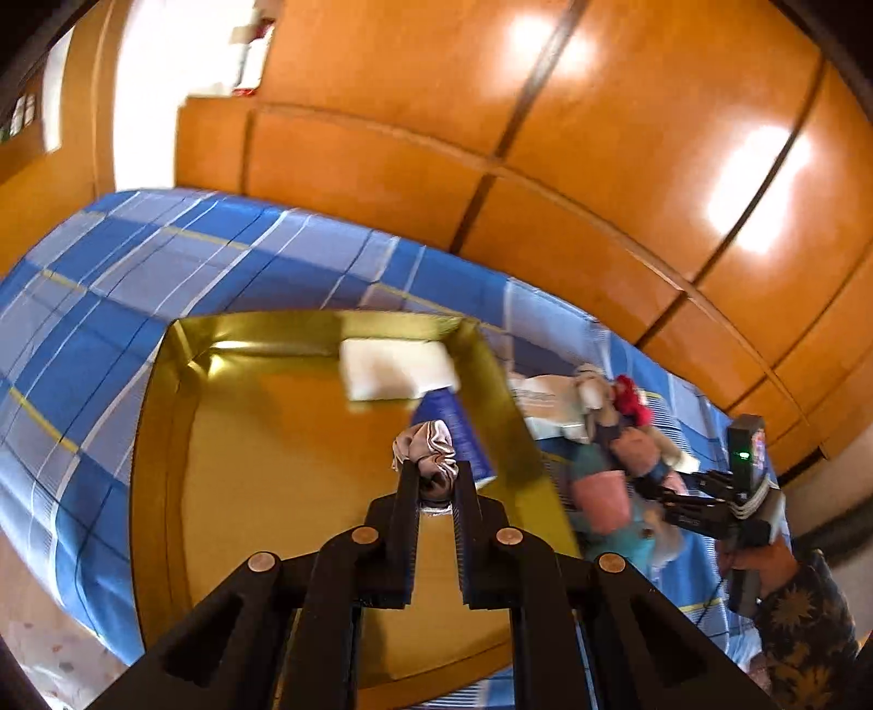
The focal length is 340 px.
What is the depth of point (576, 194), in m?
0.384
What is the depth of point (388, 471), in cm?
24.9
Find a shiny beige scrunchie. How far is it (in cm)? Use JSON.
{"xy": [428, 449], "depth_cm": 12.4}
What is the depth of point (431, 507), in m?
0.114
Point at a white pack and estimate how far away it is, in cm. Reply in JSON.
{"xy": [395, 367], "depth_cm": 28.5}
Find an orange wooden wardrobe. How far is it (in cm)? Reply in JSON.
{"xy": [491, 137], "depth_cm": 35.0}
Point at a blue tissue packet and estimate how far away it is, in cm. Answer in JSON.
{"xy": [464, 432], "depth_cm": 22.5}
